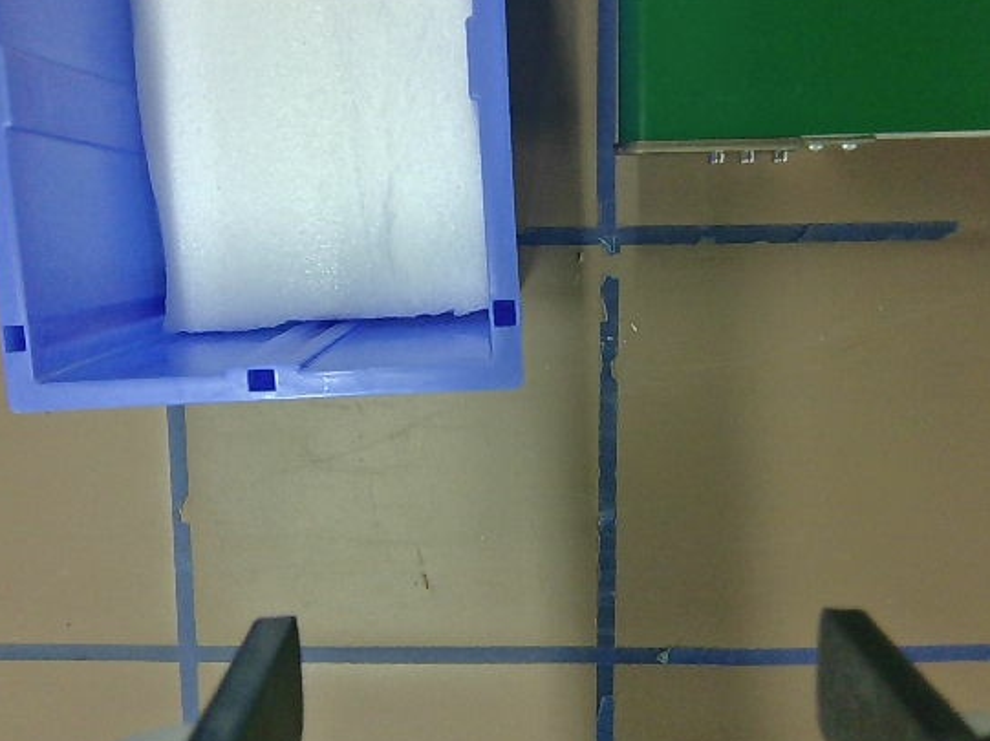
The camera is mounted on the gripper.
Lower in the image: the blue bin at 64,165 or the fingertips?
the fingertips
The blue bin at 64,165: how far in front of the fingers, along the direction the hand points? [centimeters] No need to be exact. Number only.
21
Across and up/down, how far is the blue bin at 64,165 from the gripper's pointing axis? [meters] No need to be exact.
0.19 to the left, 0.10 up
